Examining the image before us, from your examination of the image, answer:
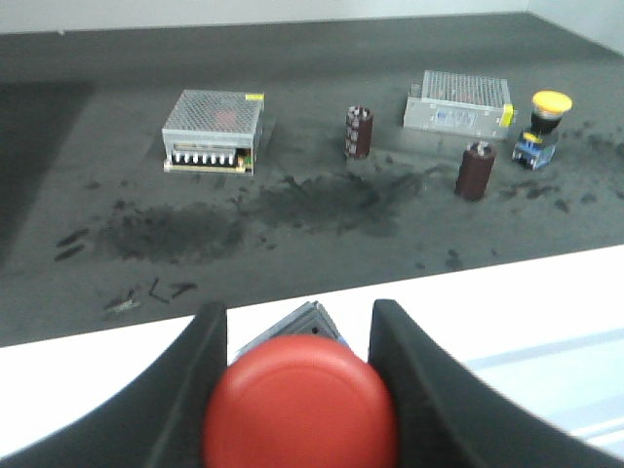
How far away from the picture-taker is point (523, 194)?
0.504 metres

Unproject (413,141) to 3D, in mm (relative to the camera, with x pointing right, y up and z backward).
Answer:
(138, 87, -589)

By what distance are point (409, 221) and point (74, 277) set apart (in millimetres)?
299

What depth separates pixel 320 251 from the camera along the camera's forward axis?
0.425m

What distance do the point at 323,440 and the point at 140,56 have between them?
2.681 feet

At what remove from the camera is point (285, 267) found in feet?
1.333

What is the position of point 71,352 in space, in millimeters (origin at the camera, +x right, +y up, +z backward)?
(-147, -90, -311)

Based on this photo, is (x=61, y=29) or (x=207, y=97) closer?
(x=207, y=97)

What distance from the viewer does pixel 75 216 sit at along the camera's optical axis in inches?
17.88

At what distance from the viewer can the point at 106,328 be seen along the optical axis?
35.1cm

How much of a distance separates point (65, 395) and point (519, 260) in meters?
0.363

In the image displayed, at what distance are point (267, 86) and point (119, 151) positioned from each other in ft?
0.841

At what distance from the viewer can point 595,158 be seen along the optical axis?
570 mm

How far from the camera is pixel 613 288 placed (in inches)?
14.63

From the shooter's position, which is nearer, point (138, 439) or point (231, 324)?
point (138, 439)

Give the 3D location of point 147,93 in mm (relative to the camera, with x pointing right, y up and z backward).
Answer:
(-217, 169, -684)

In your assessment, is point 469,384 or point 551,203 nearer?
point 469,384

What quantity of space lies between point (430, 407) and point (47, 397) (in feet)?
0.945

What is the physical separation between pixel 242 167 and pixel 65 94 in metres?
0.327

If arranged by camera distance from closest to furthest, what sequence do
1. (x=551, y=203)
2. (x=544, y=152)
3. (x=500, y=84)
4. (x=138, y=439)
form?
(x=138, y=439) < (x=551, y=203) < (x=544, y=152) < (x=500, y=84)

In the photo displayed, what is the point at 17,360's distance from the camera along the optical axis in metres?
0.307

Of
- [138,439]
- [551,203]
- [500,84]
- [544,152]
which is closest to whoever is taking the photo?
[138,439]

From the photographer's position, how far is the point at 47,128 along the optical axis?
59.2 centimetres
